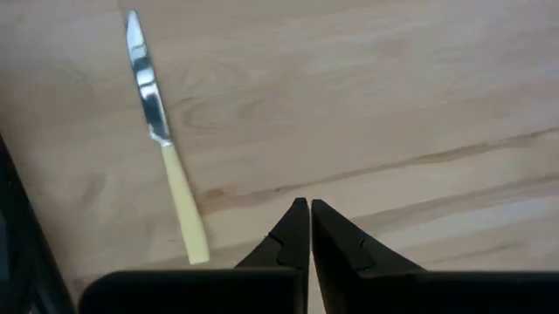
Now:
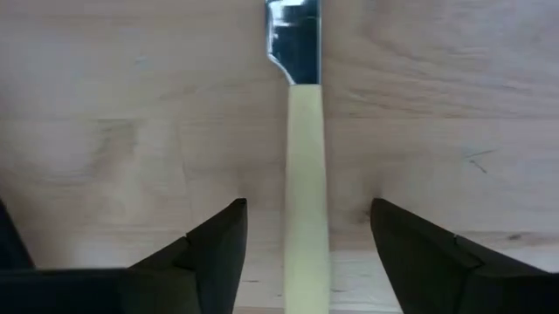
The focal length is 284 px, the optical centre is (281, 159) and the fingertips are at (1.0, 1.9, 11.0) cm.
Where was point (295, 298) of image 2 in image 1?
[188, 239]
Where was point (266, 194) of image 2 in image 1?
[164, 195]
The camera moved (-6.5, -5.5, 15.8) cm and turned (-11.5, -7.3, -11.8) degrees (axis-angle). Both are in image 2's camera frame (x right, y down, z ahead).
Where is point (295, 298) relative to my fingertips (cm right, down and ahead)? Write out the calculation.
Same point in image 1: (188, 239)
Lens distortion: small
Without the rotation = (188, 239) rotated by (11.5, 7.3, 11.8) degrees = (221, 163)
Shift in y = 163 − 298 = -135 px
Pixels from centre = 163 − 159 = 4 px
Depth = (focal length × move down − pixels from centre × move ahead) / shift = (284 × (-5.5) − 4 × 15.8) / (-135) = (-1562 − 63.2) / (-135) = -1625.2 / (-135) = 12.0 cm
Right of the camera = (x − centre x) × depth / focal length = (295 − 281) × 12.0 / 284 = 0.6 cm
Down from the camera = (y − centre y) × depth / focal length = (298 − 159) × 12.0 / 284 = 5.9 cm
From the fingertips = (right, down, depth) − fingertips = (0.6, 5.9, 12.0) − (1.0, 1.9, 11.0) = (-0.4, 4.0, 1.0) cm
Between the fingers? no
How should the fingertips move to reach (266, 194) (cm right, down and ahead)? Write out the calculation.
Same point in image 1: (164, 195)
Lens distortion: small
Without the rotation = (164, 195) rotated by (11.5, 7.3, 11.8) degrees = (205, 118)
Shift in y = 118 − 194 = -76 px
Pixels from centre = 118 − 159 = -41 px
Depth = (focal length × move down − pixels from centre × move ahead) / shift = (284 × (-5.5) − (-41) × 15.8) / (-76) = (-1562 − (-647.8)) / (-76) = -914.2 / (-76) = 12.0 cm
Right of the camera = (x − centre x) × depth / focal length = (266 − 281) × 12.0 / 284 = -0.6 cm
Down from the camera = (y − centre y) × depth / focal length = (194 − 159) × 12.0 / 284 = 1.5 cm
From the fingertips = (right, down, depth) − fingertips = (-0.6, 1.5, 12.0) − (1.0, 1.9, 11.0) = (-1.6, -0.4, 1.0) cm
Between the fingers? maybe
